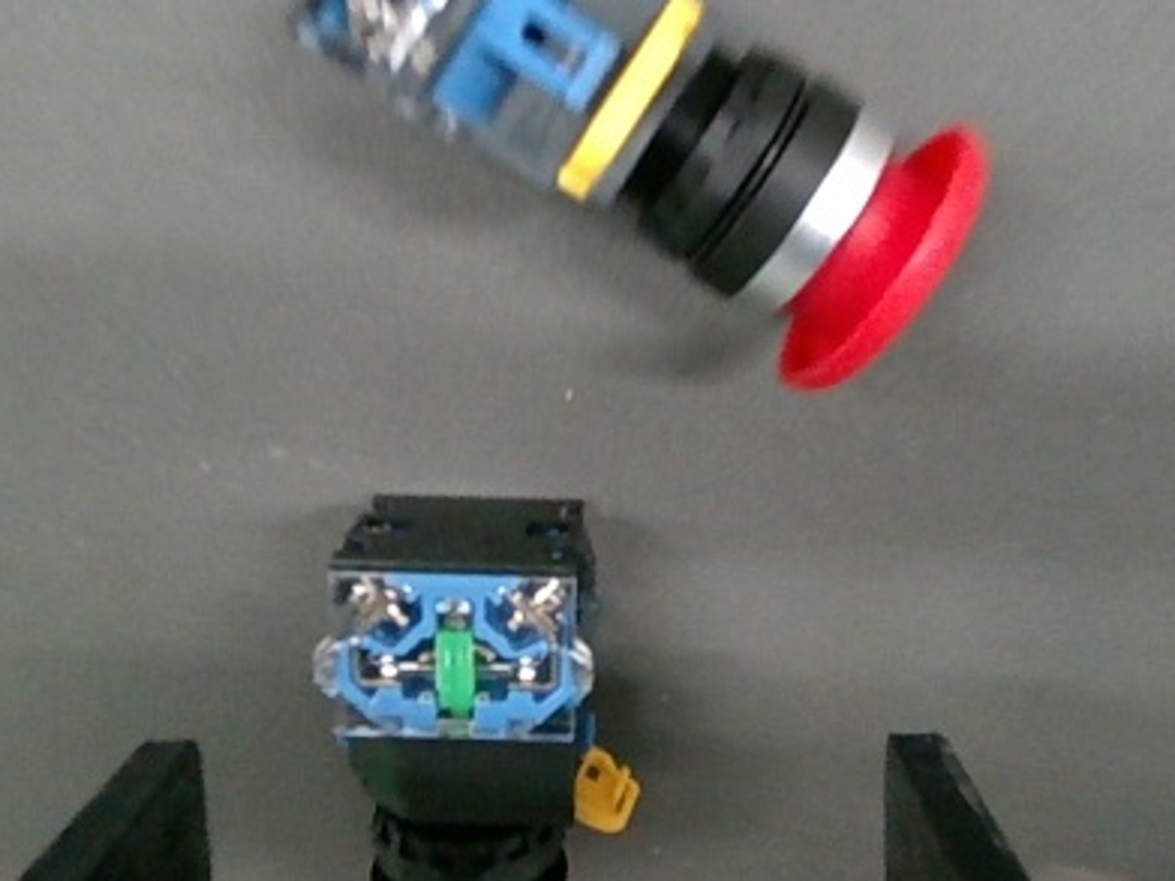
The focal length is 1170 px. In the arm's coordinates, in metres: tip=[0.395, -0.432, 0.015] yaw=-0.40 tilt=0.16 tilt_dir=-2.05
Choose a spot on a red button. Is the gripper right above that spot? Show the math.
Red button: at (458, 816)
Spot straight below the gripper: (549, 814)
Error right in the image ≈ -0.012 m
Error up in the image ≈ 0.007 m
Image right, in the arm's axes = (cos(yaw), sin(yaw)) = (cos(-0.40), sin(-0.40)) = (0.921, -0.389)
Image up, in the arm's axes = (-sin(yaw), cos(yaw)) = (0.389, 0.921)
Move = error right × image right + error up × image up = -0.012 × (0.921, -0.389) + 0.007 × (0.389, 0.921) = (-0.008, 0.011) m
Goal = tip + move = (0.395, -0.432) + (-0.008, 0.011) = (0.387, -0.421) m
Distance to move = √((-0.008)² + 0.011²) = 0.014 m
Lined up (within 0.02 m)? 0.014 < 0.02, so yes
